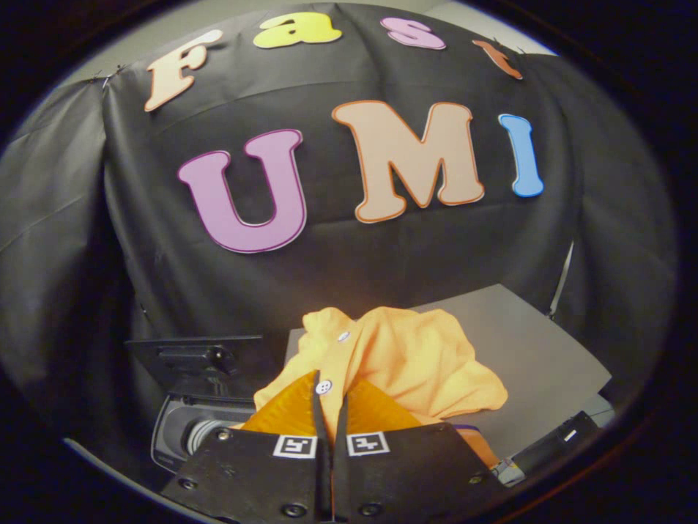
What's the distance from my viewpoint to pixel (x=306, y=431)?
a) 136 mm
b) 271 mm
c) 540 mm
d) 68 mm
d) 68 mm

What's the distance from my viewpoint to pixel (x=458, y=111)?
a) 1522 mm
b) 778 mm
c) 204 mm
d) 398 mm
d) 398 mm

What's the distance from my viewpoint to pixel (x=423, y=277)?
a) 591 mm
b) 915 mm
a) 591 mm

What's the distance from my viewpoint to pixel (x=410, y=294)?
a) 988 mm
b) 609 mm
b) 609 mm

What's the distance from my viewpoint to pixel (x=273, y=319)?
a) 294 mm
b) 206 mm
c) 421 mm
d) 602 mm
d) 602 mm

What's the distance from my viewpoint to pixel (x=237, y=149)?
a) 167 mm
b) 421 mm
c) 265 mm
b) 421 mm

